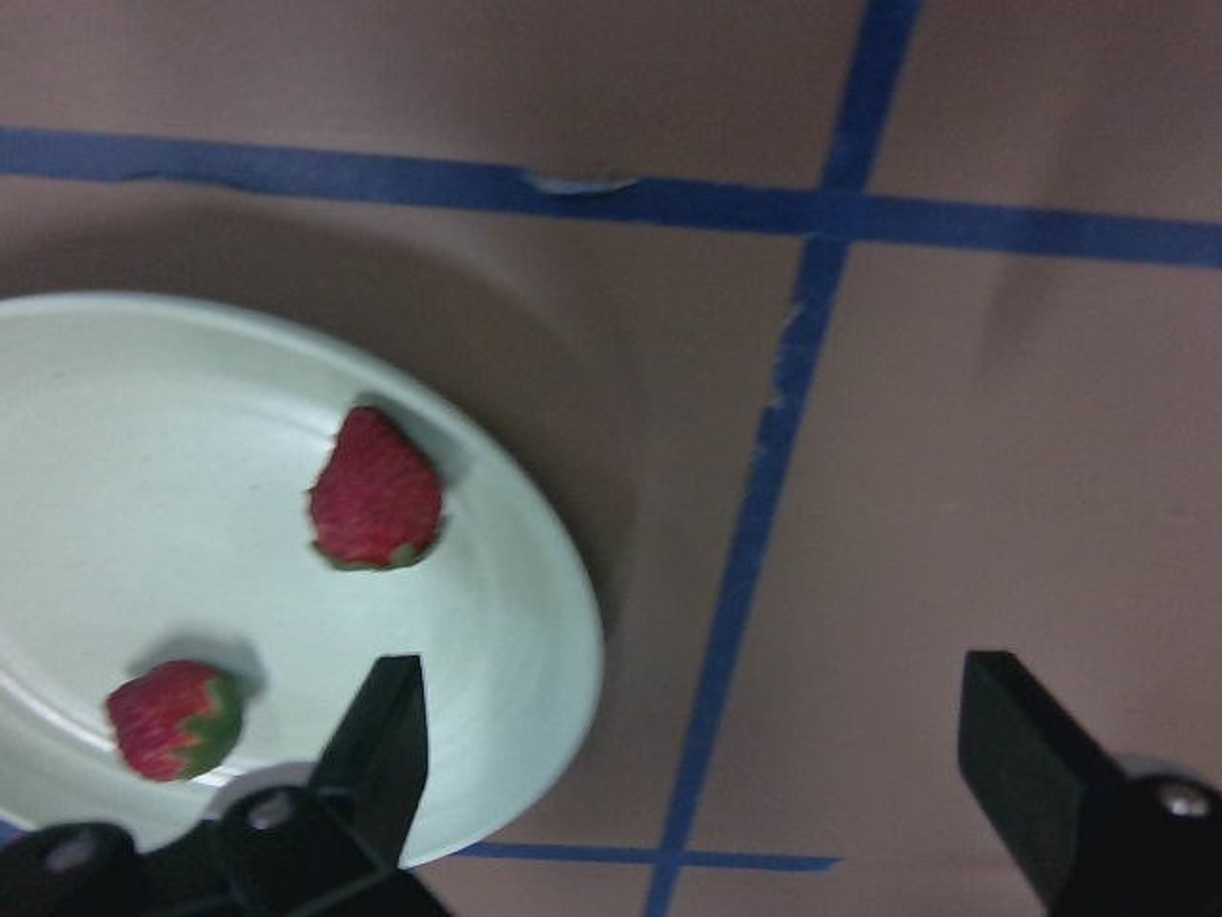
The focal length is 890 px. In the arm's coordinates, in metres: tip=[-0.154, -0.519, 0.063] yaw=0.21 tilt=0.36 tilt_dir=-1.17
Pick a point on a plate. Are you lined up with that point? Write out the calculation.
Plate: at (167, 425)
Spot straight below the gripper: (657, 469)
Gap right in the picture: about -0.107 m
Gap up in the picture: about 0.022 m
Picture right, in the arm's axes = (cos(yaw), sin(yaw)) = (cos(0.21), sin(0.21)) = (0.978, 0.208)
Picture up, in the arm's axes = (-sin(yaw), cos(yaw)) = (-0.208, 0.978)
Move = gap right * picture right + gap up * picture up = -0.107 * (0.978, 0.208) + 0.022 * (-0.208, 0.978) = (-0.109, -0.001) m
Goal = tip + move = (-0.154, -0.519) + (-0.109, -0.001) = (-0.263, -0.520) m
Distance to move = sqrt((-0.109)^2 + (-0.001)^2) = 0.109 m
Lined up (within 0.02 m)? 0.109 >= 0.02, so no
